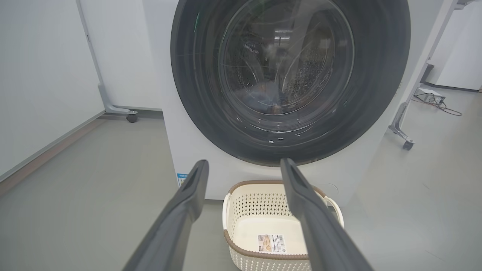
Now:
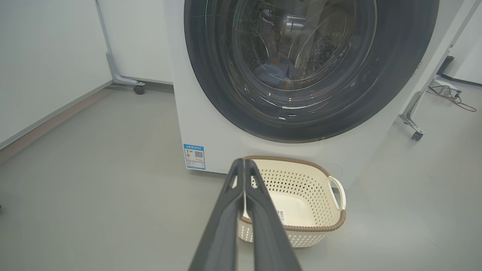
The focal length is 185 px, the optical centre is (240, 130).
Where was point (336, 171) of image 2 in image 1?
[331, 190]
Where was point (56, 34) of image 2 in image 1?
[47, 70]
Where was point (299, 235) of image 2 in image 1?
[300, 262]
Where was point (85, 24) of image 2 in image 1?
[76, 58]
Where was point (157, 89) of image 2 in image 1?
[150, 116]
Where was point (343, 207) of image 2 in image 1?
[342, 226]
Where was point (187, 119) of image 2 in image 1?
[179, 148]
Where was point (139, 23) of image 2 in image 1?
[130, 55]
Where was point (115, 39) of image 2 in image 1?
[106, 71]
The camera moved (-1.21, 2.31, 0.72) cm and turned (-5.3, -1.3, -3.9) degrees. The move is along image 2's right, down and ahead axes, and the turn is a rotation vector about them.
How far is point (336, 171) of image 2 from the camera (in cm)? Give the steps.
Same point in image 1: (331, 190)
Lens distortion: small
Without the rotation = (331, 190) rotated by (5.3, 1.3, 3.9) degrees = (330, 178)
Shift in y = 178 − 171 = 7 px, too small to triangulate
Depth by eye ≈ 56.4 cm
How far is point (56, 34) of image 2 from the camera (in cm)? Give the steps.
Same point in image 1: (47, 70)
Lens distortion: too large to triangulate
Depth by eye ≈ 72.2 cm
